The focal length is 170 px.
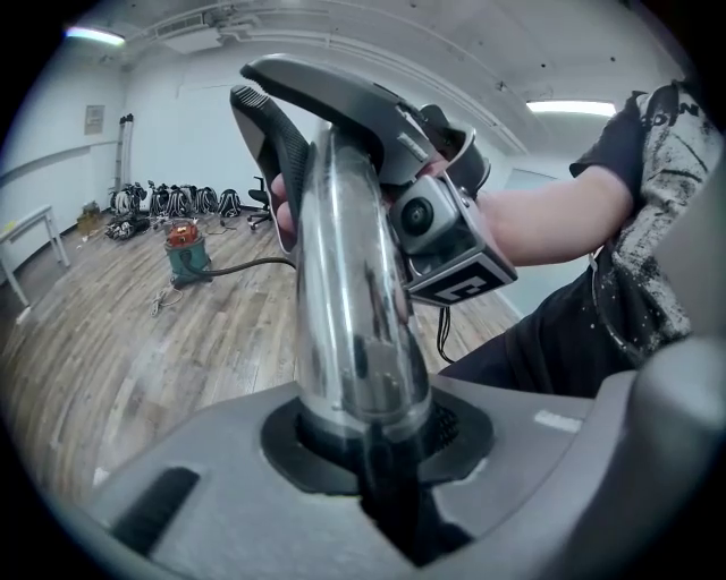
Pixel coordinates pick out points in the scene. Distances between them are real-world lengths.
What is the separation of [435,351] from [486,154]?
12.135 feet

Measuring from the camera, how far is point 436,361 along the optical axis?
1.159m

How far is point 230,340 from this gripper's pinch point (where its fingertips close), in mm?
1092

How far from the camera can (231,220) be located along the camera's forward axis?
6.656 feet

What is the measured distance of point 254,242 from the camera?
171.1 centimetres

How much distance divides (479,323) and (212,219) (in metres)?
3.818

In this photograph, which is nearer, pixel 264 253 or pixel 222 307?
pixel 222 307

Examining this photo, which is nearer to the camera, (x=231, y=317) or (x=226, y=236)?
(x=231, y=317)

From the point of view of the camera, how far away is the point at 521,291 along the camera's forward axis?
7.792 feet

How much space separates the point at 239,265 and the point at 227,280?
21.2 cm

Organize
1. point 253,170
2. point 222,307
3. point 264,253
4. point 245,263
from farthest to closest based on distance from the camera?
1. point 253,170
2. point 264,253
3. point 245,263
4. point 222,307

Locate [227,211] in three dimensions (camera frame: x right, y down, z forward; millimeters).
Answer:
(-2098, -1153, 2019)

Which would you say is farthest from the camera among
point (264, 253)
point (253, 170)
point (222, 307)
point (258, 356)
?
point (253, 170)

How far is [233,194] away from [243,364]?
2551 mm

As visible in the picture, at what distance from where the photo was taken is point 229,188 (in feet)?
6.878

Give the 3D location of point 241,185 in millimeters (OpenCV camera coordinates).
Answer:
(-2020, -1646, 2125)

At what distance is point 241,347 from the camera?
81.0cm

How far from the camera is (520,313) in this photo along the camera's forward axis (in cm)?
233.5

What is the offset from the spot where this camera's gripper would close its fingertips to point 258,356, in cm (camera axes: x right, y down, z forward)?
(-60.9, 32.2, 70.1)

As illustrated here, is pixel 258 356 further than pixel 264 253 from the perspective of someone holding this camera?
No

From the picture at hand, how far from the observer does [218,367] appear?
67.0 cm

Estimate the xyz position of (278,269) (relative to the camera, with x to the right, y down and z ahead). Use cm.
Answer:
(-82.5, -17.6, 147.7)

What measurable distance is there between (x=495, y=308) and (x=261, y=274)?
3031mm

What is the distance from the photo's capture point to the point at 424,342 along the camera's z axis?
1.278m

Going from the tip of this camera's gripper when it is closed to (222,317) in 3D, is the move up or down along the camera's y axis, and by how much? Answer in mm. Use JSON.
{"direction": "down", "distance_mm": 138}

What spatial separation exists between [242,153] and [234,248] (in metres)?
1.753
